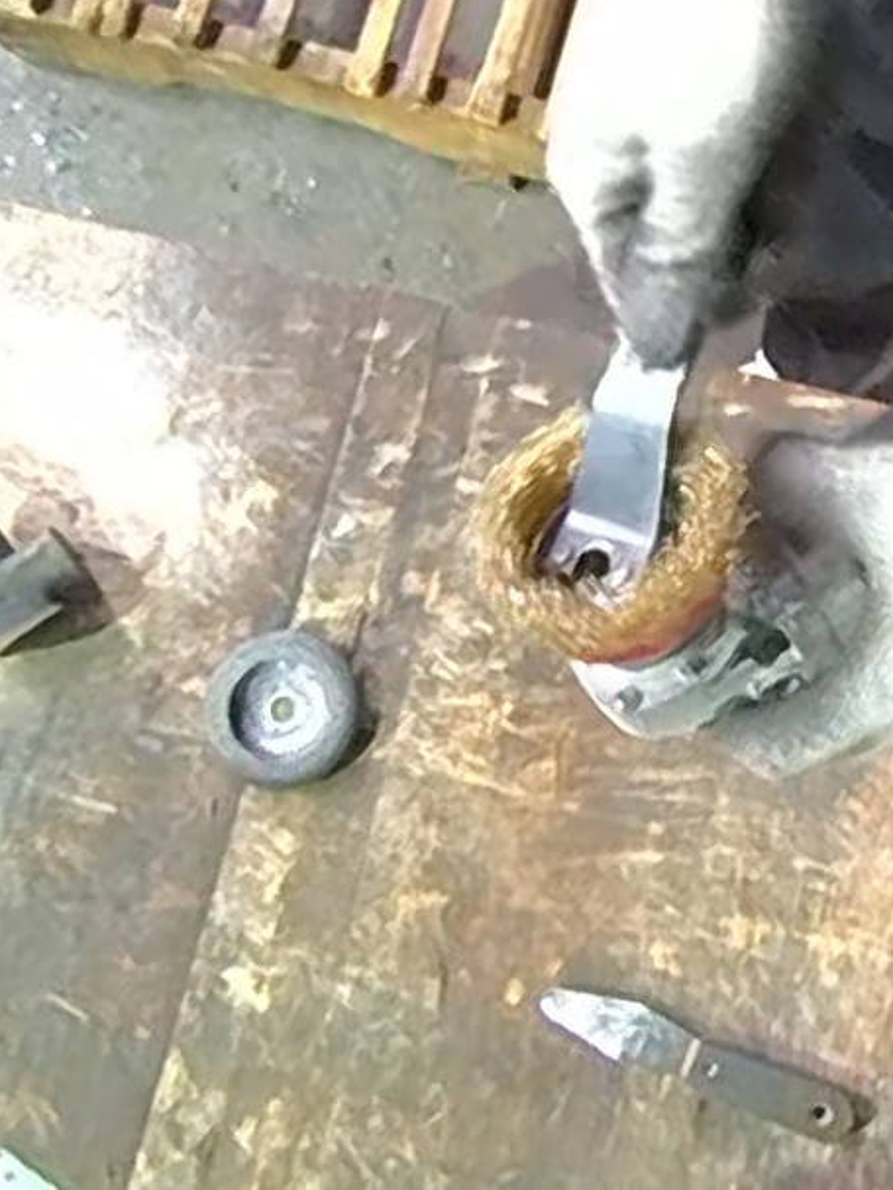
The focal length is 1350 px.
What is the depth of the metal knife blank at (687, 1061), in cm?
75.3
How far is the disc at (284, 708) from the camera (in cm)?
78.9
